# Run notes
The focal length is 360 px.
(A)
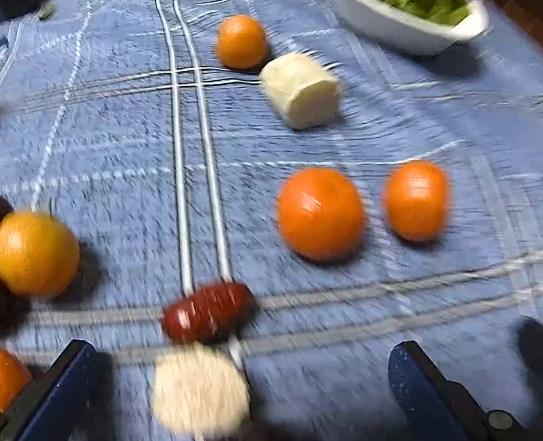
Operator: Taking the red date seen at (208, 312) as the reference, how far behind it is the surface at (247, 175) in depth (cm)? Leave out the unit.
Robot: 6
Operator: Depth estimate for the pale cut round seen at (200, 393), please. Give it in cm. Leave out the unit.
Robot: 9
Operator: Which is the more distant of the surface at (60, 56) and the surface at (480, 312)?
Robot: surface at (60, 56)
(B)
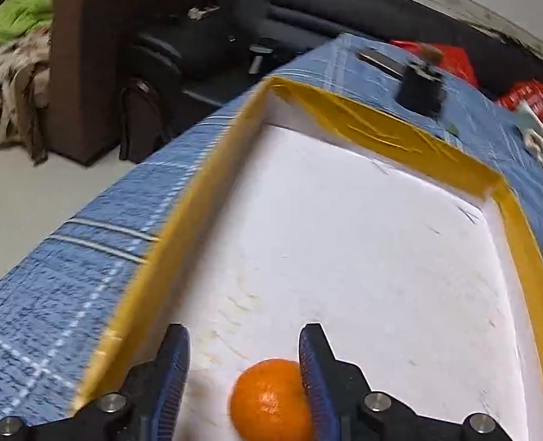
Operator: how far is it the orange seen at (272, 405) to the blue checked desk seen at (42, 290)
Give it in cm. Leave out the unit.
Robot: 12
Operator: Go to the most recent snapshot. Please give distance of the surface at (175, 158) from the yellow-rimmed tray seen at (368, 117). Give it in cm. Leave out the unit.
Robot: 16
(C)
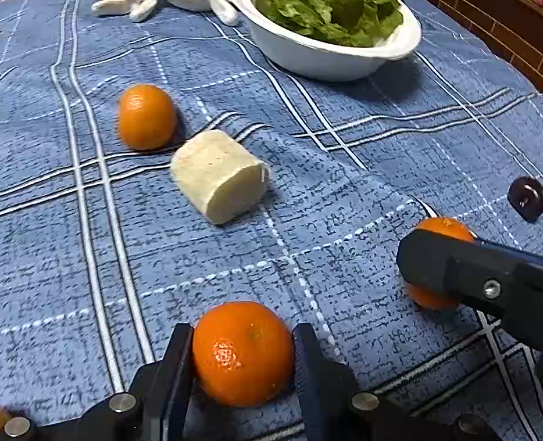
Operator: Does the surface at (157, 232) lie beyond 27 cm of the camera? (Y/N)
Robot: N.
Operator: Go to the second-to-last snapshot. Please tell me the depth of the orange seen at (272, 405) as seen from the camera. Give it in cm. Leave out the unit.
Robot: 11
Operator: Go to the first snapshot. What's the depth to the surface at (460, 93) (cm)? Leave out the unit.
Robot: 24
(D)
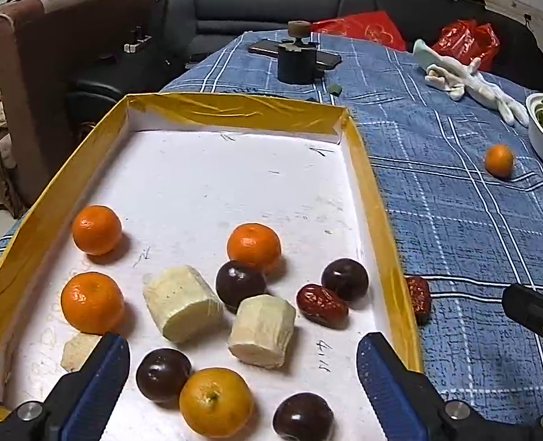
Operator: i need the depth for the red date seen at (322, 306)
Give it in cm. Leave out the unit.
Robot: 19
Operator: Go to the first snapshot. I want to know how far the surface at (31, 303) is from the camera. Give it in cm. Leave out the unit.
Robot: 11
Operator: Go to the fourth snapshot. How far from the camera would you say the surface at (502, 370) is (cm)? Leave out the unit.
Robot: 18
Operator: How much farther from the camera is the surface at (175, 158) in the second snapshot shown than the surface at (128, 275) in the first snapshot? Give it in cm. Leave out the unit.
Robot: 12
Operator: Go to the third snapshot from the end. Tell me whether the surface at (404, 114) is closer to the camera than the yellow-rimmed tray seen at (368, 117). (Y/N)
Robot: N.
